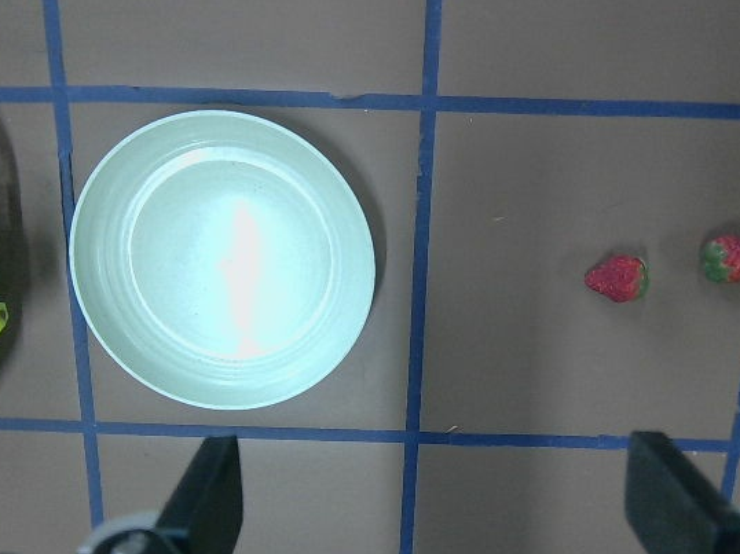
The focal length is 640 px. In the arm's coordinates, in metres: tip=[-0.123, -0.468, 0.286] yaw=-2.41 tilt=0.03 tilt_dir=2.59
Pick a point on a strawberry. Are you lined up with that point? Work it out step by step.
Strawberry: pixel (618, 278)
Spot straight below the gripper: (409, 249)
Offset right in the image ≈ 0.135 m
Offset up in the image ≈ -0.016 m
Image right, in the arm's axes = (cos(yaw), sin(yaw)) = (cos(-2.41), sin(-2.41)) = (-0.744, -0.668)
Image up, in the arm's axes = (-sin(yaw), cos(yaw)) = (0.668, -0.744)
Move = offset right × image right + offset up × image up = 0.135 × (-0.744, -0.668) + (-0.016) × (0.668, -0.744) = (-0.111, -0.078) m
Target = tip + move = (-0.123, -0.468) + (-0.111, -0.078) = (-0.234, -0.546) m
Length of the move = √((-0.111)² + (-0.078)²) = 0.136 m
Lined up (within 0.02 m)? 0.136 ≥ 0.02, so no
